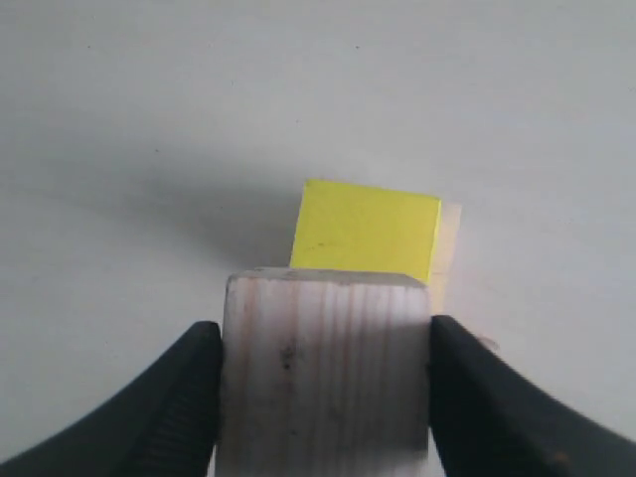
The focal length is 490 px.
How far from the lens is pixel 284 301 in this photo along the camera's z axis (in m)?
0.106

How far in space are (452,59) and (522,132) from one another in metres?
0.071

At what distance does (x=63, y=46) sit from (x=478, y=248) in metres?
0.394

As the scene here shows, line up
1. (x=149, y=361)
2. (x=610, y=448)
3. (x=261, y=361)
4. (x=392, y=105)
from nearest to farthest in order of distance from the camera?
(x=610, y=448), (x=261, y=361), (x=392, y=105), (x=149, y=361)

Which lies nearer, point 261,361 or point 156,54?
point 261,361

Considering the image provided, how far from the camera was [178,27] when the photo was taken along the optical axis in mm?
412

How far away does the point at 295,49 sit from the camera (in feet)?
1.248

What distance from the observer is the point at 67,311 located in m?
0.408

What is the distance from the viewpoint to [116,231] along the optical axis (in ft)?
1.329

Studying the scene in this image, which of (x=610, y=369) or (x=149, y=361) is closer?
(x=610, y=369)

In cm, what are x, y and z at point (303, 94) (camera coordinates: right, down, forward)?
(-0.9, -9.5, 37.4)

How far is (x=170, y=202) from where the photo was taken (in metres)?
0.395

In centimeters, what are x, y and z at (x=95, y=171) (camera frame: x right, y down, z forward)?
(-18.6, -4.0, 41.7)

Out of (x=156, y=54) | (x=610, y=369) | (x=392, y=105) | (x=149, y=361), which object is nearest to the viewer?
(x=610, y=369)

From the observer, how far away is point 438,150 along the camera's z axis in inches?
13.47

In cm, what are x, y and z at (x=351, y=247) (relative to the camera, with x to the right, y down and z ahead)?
(1.5, 1.2, 20.8)

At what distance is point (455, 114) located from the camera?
0.342 meters

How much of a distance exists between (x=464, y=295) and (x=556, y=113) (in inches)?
5.28

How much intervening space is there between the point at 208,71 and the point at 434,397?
0.352m

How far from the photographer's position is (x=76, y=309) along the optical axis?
406mm

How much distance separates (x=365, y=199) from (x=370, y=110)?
166mm

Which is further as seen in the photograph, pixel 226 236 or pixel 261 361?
pixel 226 236

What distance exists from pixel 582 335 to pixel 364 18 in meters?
0.264
